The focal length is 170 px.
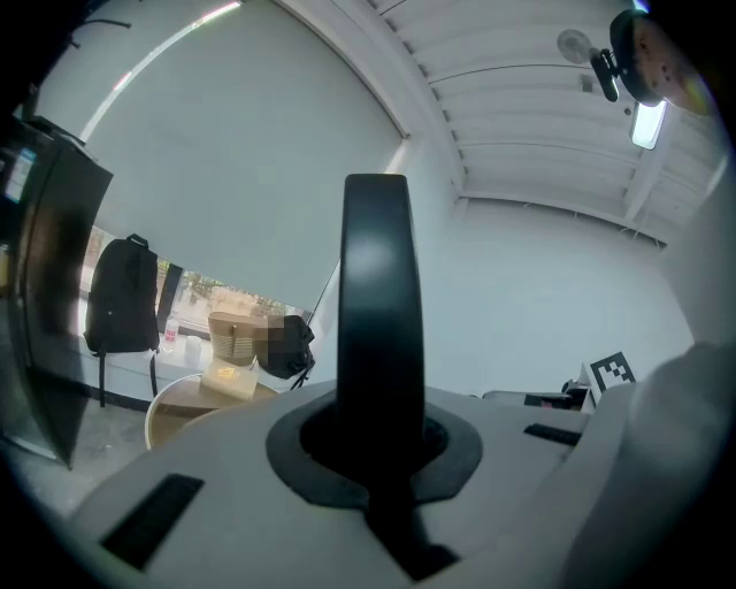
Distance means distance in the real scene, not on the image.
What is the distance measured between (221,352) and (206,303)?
53.5 centimetres

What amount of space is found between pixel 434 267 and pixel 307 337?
173.5cm

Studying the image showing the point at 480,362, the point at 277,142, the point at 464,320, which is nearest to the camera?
the point at 277,142

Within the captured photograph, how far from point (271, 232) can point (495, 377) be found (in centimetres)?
227.6

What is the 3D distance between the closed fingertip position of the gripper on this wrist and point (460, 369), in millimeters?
1966

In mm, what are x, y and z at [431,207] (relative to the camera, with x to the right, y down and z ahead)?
(686, -915, 1710)

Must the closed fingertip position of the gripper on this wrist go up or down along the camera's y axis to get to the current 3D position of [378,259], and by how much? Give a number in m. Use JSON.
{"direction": "up", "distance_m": 0.067}

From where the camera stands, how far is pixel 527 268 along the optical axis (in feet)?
4.998

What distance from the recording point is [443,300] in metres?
1.937

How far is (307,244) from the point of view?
3.708 ft

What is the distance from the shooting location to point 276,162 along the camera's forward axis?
81.2 centimetres

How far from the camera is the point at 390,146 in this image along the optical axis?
4.427ft

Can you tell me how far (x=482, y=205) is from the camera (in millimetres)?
1965

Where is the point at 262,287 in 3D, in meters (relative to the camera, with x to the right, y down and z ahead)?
(-0.654, -0.036, 0.997)

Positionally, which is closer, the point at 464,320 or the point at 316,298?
the point at 316,298

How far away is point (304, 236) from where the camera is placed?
1.094 meters

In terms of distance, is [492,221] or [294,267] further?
[492,221]

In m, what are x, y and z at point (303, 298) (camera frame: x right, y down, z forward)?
(-0.472, 0.042, 1.231)

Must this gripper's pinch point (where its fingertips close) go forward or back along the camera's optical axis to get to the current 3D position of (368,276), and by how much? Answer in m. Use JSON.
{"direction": "back", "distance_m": 0.042}

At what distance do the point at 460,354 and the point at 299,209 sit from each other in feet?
6.483

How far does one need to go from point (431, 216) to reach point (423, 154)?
0.644m

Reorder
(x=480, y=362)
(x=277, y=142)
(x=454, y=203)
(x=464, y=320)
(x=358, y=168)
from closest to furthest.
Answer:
1. (x=277, y=142)
2. (x=358, y=168)
3. (x=480, y=362)
4. (x=464, y=320)
5. (x=454, y=203)

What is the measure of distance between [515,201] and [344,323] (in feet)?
9.200

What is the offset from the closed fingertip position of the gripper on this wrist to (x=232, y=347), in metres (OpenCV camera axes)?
(-0.736, 0.246, 0.677)

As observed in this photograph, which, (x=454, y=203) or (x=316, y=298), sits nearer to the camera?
(x=316, y=298)

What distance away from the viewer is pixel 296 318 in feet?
3.484

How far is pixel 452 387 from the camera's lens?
162.4cm
